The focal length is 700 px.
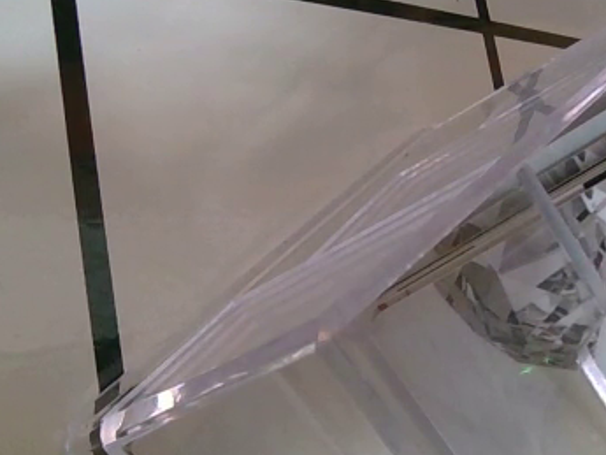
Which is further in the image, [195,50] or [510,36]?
[510,36]

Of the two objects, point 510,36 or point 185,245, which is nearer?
point 185,245

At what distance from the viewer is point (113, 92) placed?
0.12 metres

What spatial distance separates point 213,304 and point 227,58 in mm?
46

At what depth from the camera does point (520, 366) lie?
0.10m

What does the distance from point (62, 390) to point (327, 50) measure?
0.08 meters

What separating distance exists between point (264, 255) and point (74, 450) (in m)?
0.04

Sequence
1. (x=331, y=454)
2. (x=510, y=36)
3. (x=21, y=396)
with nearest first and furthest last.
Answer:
(x=21, y=396)
(x=331, y=454)
(x=510, y=36)

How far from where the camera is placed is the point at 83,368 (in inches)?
4.00

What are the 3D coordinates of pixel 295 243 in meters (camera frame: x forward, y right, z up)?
(0.125, -0.001, -0.003)

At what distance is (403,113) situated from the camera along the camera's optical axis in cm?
14.9

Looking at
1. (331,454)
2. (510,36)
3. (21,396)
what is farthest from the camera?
(510,36)

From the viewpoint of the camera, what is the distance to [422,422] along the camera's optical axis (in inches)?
4.08

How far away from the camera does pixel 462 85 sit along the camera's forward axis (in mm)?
161

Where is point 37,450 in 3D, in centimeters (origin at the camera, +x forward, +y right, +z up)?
(9.5, -3.7, -3.1)

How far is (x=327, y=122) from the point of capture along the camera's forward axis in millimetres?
137

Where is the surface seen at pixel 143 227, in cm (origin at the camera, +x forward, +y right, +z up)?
(11.2, -2.5, 0.0)

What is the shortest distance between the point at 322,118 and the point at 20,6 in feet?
0.18

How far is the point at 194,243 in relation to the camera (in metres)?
0.12

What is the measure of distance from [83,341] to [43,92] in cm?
3.9

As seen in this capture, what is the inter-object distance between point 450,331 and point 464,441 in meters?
0.02

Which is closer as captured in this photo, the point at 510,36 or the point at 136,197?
the point at 136,197

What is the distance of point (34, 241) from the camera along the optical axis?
4.05 inches
